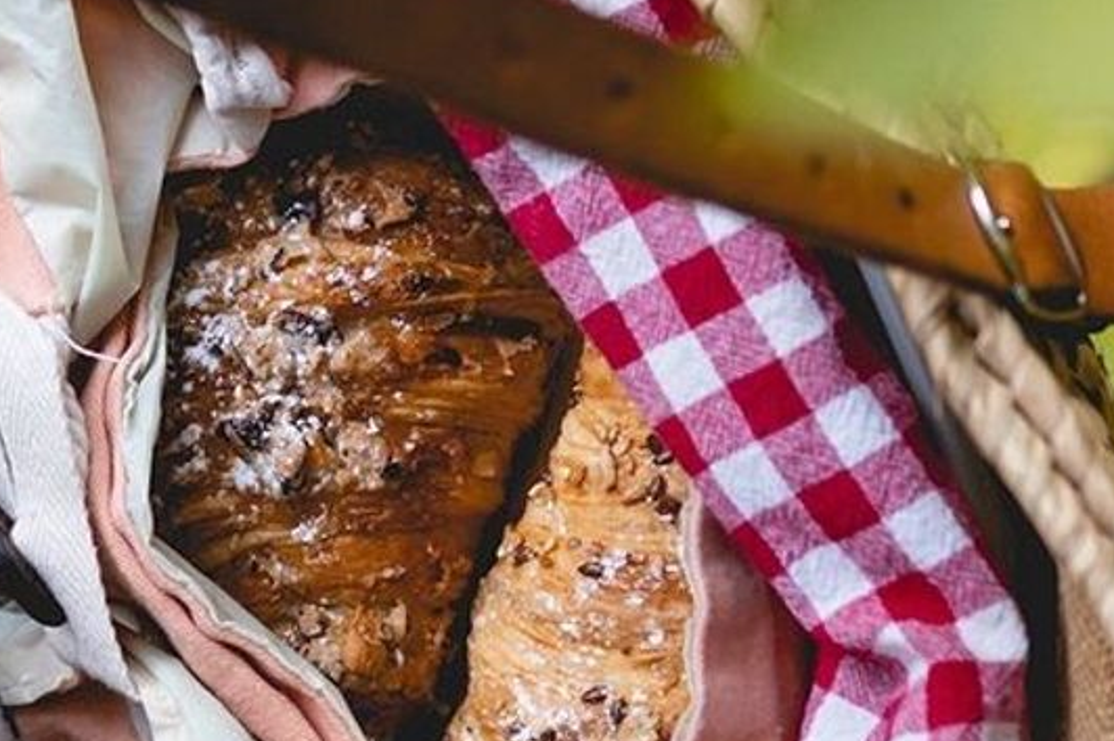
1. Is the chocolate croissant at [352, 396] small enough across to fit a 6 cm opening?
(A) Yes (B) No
B
